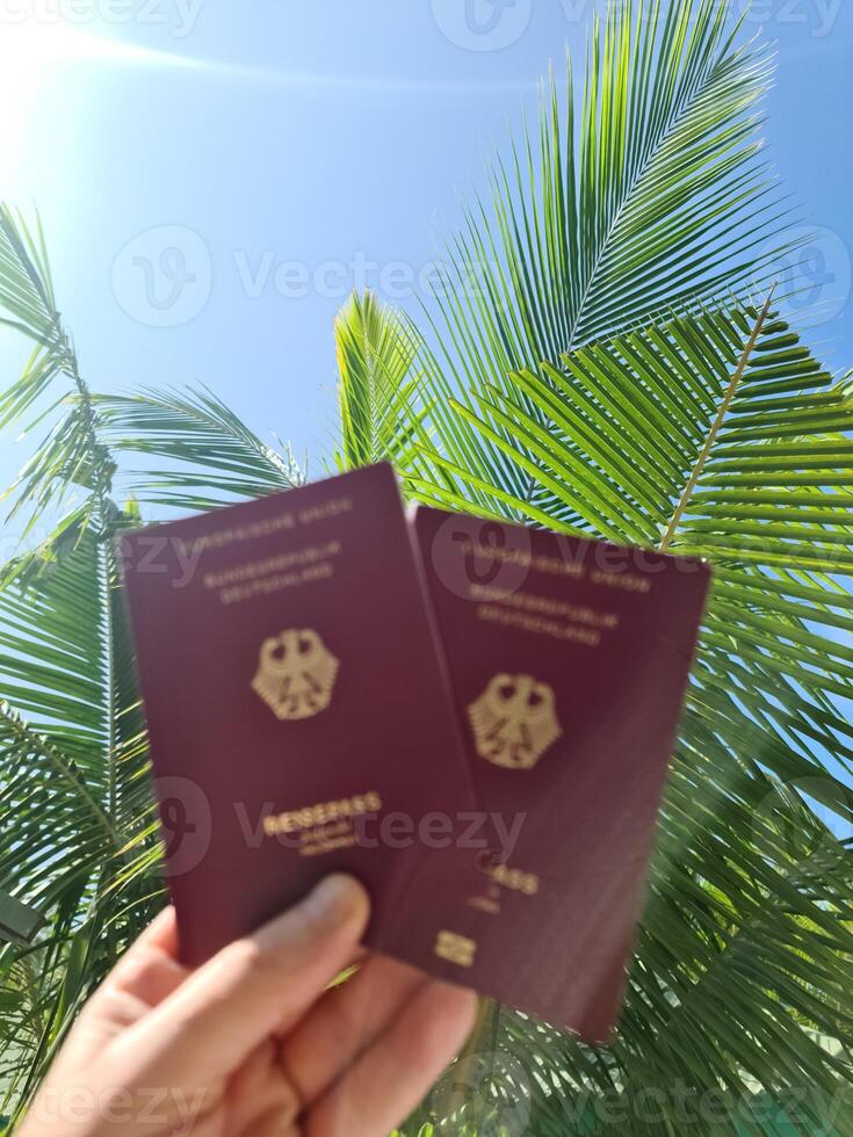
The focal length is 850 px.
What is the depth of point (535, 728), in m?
0.221
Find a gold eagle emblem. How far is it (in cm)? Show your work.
Position in the image: (514, 721)
Opposite edges: (505, 766), (523, 675)
Span in the image = √((523 − 505)² + (766 − 675)²) = 93 px
True span ≈ 2.4 cm
Distance = focal length × true span / span in the image = 850 × 2.4 / 93 = 21.9 cm
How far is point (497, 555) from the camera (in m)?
0.224
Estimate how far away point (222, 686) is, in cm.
21.5
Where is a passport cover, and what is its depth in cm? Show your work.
Position in the image: (562, 747)
Opposite edges: (557, 534), (566, 1026)
Span in the image = √((566 − 557)² + (1026 − 534)²) = 492 px
True span ≈ 12.6 cm
Distance = focal length × true span / span in the image = 850 × 12.6 / 492 = 21.8 cm
